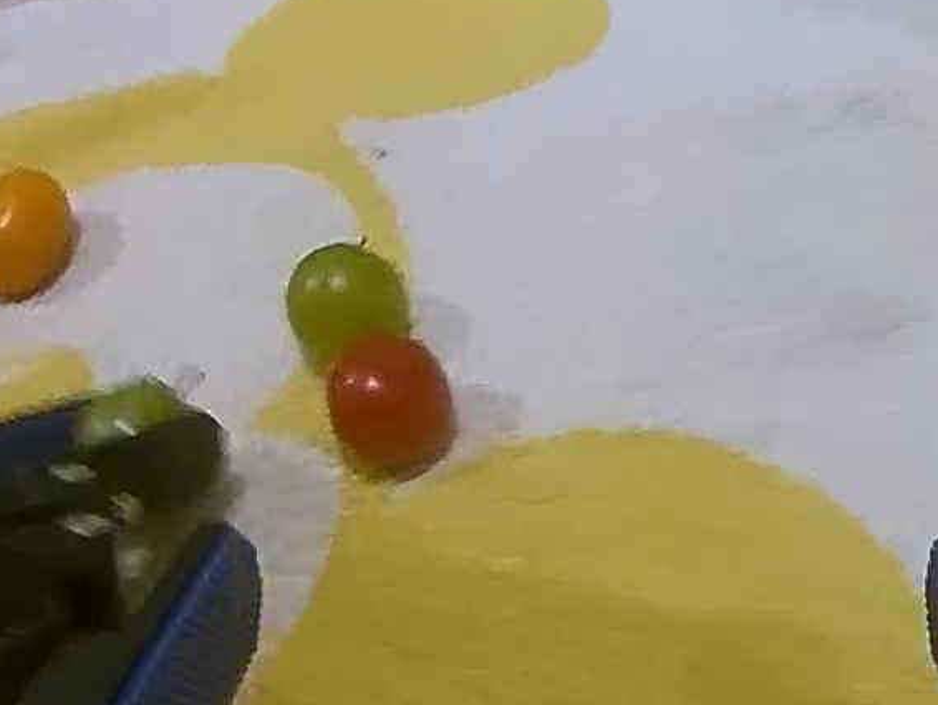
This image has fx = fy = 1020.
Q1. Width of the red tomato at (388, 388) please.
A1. approx. 2.7 centimetres

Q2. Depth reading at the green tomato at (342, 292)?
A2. approx. 23.6 centimetres

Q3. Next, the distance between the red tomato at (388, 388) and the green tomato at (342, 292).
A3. approx. 3.6 centimetres

